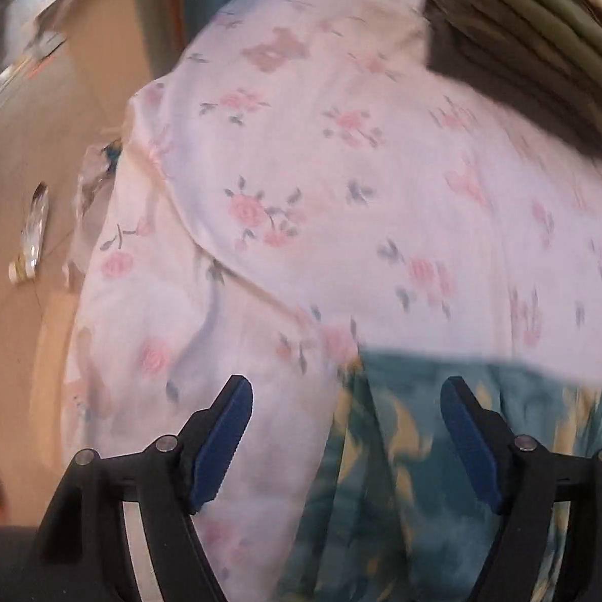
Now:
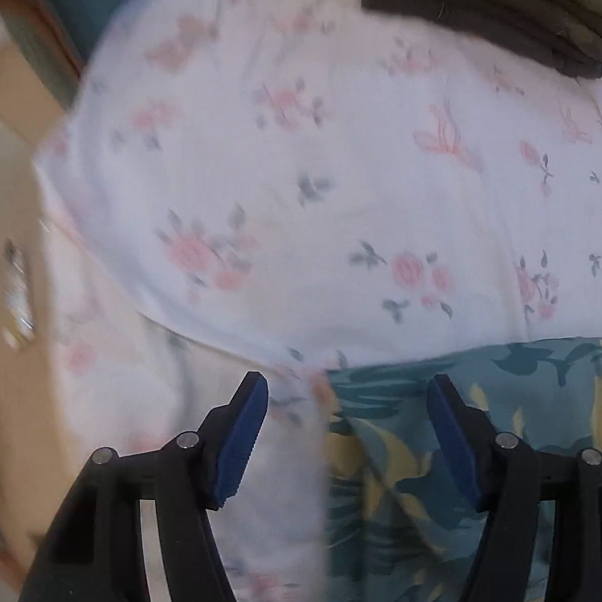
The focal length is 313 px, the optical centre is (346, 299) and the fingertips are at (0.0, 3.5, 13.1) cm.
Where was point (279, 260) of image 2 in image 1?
[321, 236]
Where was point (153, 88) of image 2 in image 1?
[244, 79]
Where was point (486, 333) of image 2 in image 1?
[477, 341]
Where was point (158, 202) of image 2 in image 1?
[229, 165]
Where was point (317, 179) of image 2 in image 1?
[364, 187]
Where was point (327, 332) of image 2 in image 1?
[346, 300]
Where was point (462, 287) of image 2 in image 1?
[462, 298]
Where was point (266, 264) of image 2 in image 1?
[310, 236]
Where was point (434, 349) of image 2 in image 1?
[433, 341]
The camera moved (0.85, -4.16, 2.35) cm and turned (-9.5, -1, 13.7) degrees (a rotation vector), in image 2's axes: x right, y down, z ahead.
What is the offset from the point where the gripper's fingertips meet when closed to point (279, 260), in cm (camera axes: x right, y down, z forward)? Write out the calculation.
Match in image 1: (321, 236)
Lens distortion: small
With the camera's turn undone = (321, 236) rotated by (9.5, 1, -13.7) degrees = (304, 188)
Disparity in y = 188 − 260 = -72 px
Pixels from centre = 188 − 299 = -111 px
Depth = (focal length × move down − pixels from centre × move ahead) / disparity = (313 × (-4.16) − (-111) × 2.35) / (-72) = (-1302.08 − (-260.85)) / (-72) = -1041.23 / (-72) = 14.5 cm
Right of the camera ≈ -3.2 cm
Down from the camera ≈ -1.9 cm
Offset = (right, down, depth) − fingertips = (-3.2, -1.9, 14.5) − (0.0, 3.5, 13.1) = (-3.2, -5.4, 1.4) cm
Would the fingertips close on that exact spot? no
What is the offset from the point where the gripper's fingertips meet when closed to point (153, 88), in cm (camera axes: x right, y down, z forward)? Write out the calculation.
Match in image 1: (244, 79)
Lens distortion: too large to triangulate
Depth by eye ≈ 14.4 cm
Right of the camera ≈ -13.0 cm
Down from the camera ≈ -14.3 cm
Offset = (right, down, depth) − fingertips = (-13.0, -14.3, 14.4) − (0.0, 3.5, 13.1) = (-13.0, -17.8, 1.3) cm
Would the fingertips close on that exact spot? no
